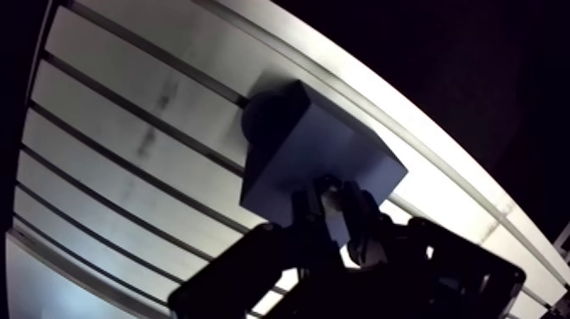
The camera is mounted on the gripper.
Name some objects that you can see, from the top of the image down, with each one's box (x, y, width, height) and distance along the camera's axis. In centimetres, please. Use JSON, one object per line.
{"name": "dark gray box", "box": [240, 81, 167, 164], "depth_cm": 17.6}
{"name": "black round object", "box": [242, 92, 56, 59], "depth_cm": 23.0}

